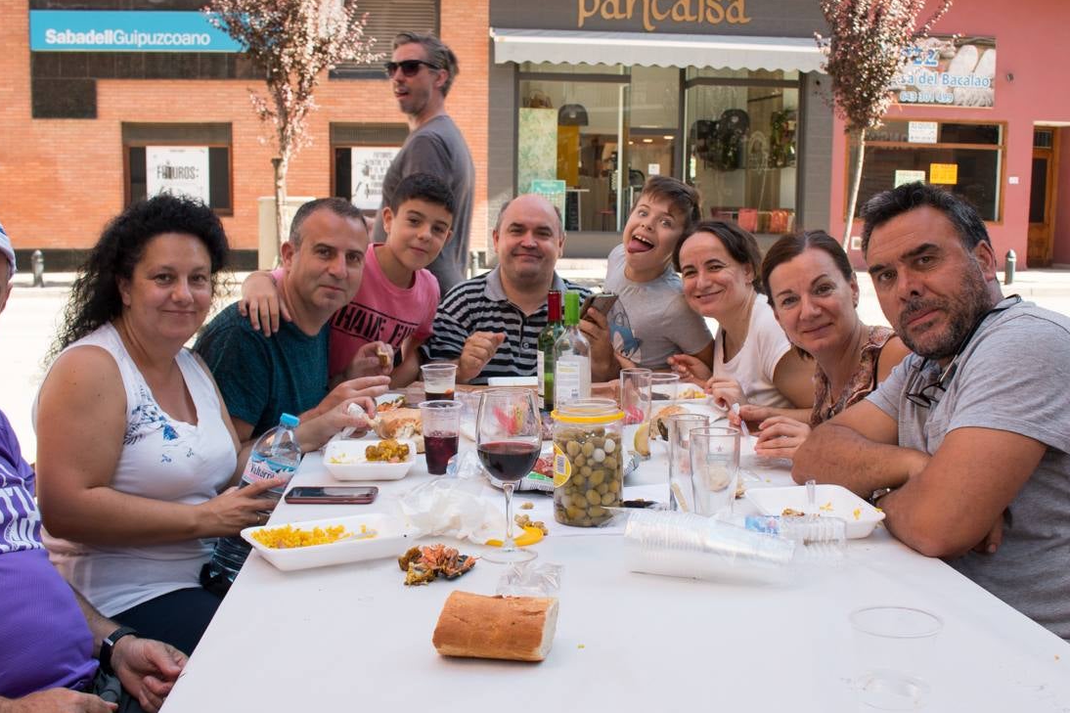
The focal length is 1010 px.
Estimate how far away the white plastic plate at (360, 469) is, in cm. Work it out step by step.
Opposite edges: (322, 459), (415, 459)
Real size ≈ 24.7 cm
Apparent size = 415 - 322 = 93 px
Distance = focal length · real size / apparent size = 1010 · 24.7 / 93 = 268.2 cm
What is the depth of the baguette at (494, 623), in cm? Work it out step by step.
Opposite edges: (435, 623), (555, 631)
Real size ≈ 18.4 cm
Apparent size = √((555 - 435)² + (631 - 623)²) = 120 px
Distance = focal length · real size / apparent size = 1010 · 18.4 / 120 = 154.9 cm
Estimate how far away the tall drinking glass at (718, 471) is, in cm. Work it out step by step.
Opposite edges: (714, 425), (710, 516)
Real size ≈ 20.1 cm
Apparent size = √((714 - 710)² + (516 - 425)²) = 91 px
Distance = focal length · real size / apparent size = 1010 · 20.1 / 91 = 223.1 cm
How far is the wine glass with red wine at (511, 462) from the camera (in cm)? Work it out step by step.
Opposite edges: (509, 387), (509, 562)
Real size ≈ 37.4 cm
Apparent size = 562 - 387 = 175 px
Distance = focal length · real size / apparent size = 1010 · 37.4 / 175 = 215.9 cm
